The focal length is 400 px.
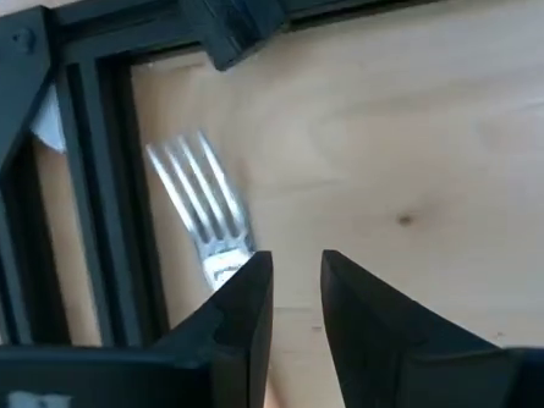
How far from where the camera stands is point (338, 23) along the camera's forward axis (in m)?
0.126

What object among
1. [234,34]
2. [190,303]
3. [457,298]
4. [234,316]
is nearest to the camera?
[234,316]

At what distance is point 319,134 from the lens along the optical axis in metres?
0.133

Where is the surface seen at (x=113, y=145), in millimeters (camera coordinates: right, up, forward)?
(-57, 21, 140)

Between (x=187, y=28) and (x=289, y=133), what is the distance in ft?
0.153

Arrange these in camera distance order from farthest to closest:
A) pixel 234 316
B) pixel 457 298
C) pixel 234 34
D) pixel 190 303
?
pixel 190 303 > pixel 457 298 > pixel 234 34 > pixel 234 316

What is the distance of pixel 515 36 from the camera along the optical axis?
11.3 centimetres

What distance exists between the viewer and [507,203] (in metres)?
0.121

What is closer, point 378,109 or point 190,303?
point 378,109

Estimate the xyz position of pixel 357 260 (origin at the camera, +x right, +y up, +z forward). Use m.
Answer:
(0.029, -0.019, 0.137)

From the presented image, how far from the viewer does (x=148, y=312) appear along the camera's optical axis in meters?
0.150

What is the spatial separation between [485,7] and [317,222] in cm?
8.1

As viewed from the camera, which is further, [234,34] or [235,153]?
[235,153]

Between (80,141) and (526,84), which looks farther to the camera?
(80,141)

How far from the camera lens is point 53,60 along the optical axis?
0.133 m

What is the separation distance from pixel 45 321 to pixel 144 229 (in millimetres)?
66

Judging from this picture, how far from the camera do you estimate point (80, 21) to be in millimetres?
131

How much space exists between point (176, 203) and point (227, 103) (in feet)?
0.141

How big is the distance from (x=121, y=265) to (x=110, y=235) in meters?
0.012

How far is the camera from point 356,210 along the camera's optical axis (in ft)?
0.441

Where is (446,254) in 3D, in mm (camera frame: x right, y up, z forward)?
(56, -16, 129)

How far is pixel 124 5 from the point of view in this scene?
12.4cm
